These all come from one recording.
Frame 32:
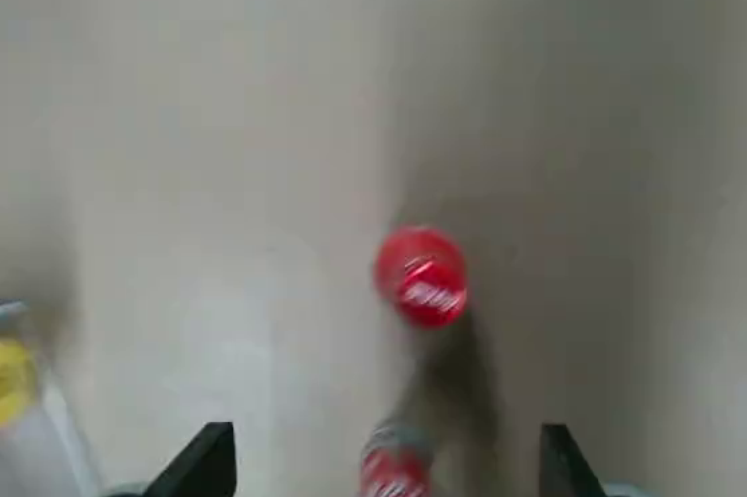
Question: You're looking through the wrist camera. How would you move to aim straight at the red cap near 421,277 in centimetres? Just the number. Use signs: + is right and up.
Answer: +0.9, +3.7

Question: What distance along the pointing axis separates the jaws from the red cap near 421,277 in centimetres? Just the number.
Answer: 6.2

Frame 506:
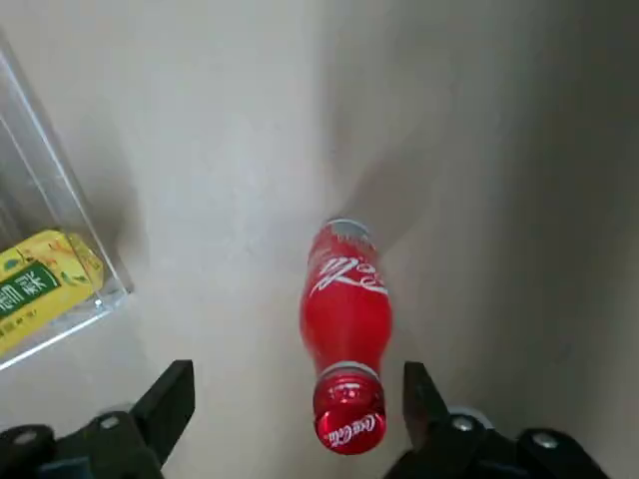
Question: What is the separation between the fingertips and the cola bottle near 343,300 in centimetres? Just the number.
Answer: 5.1

